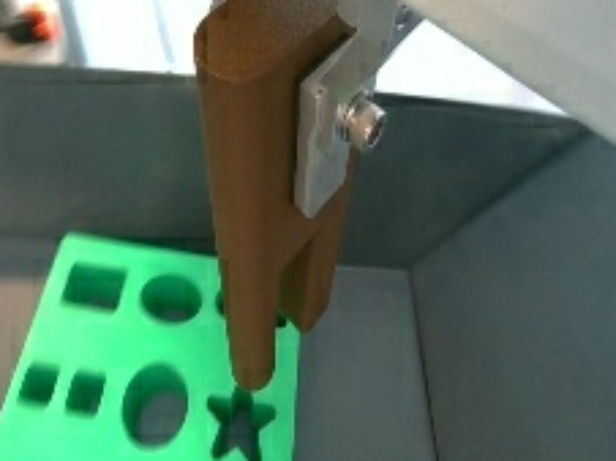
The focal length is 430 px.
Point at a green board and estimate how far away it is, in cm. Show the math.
Location: (126, 440)
Opposite edges: (5, 410), (293, 425)
Span in the image = sqrt((293 - 5)**2 + (425 - 410)**2) = 288 px
Physical span ~ 22.6 cm
Depth = focal length * physical span / span in the image = 430 * 22.6 / 288 = 33.7 cm
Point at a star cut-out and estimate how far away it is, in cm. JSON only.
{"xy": [241, 421], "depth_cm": 37.7}
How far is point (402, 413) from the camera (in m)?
0.395
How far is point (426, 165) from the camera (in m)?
0.397
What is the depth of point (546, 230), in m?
0.366
